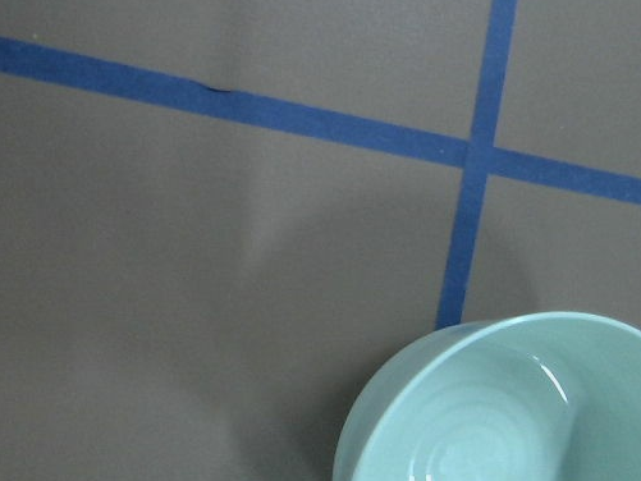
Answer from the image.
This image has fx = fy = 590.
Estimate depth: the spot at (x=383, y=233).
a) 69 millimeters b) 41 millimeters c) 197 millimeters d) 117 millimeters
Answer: c
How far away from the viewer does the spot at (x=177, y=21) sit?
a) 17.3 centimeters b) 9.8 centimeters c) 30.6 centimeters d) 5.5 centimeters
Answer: a
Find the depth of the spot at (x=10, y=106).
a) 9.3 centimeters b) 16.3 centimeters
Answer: b
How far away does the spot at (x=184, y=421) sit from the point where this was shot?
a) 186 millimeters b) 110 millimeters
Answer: a
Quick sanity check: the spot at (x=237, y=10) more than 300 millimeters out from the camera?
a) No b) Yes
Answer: a
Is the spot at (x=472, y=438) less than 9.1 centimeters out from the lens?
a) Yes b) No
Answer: b
